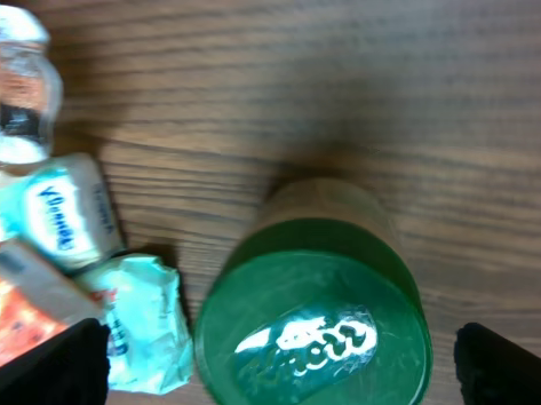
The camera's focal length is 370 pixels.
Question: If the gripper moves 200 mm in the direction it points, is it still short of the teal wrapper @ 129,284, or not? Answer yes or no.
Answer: No.

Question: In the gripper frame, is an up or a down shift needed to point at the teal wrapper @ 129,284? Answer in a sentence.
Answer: To aim directly at the teal wrapper @ 129,284, the end effector must shift, in its own frame, down.

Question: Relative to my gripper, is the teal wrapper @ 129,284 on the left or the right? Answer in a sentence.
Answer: The lateral correction needed for the teal wrapper @ 129,284 is to the left.

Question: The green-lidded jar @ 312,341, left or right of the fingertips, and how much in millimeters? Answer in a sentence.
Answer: To be in line with the green-lidded jar @ 312,341, the fingertips should slide 6 mm right.

